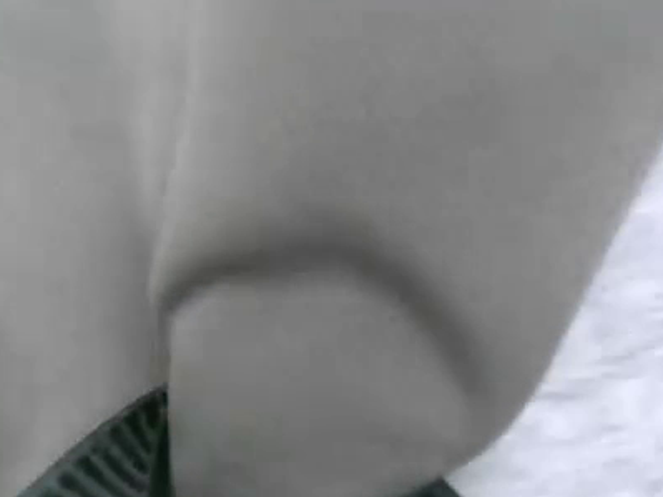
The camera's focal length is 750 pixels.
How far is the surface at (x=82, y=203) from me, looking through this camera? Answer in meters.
~0.148 m
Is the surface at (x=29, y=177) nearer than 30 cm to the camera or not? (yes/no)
yes
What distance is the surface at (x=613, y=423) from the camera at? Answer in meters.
~0.198 m
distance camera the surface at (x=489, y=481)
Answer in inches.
~7.5 in
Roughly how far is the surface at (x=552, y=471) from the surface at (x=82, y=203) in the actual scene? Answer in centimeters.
~13.4 cm
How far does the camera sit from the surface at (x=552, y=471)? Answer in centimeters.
~19.4 cm
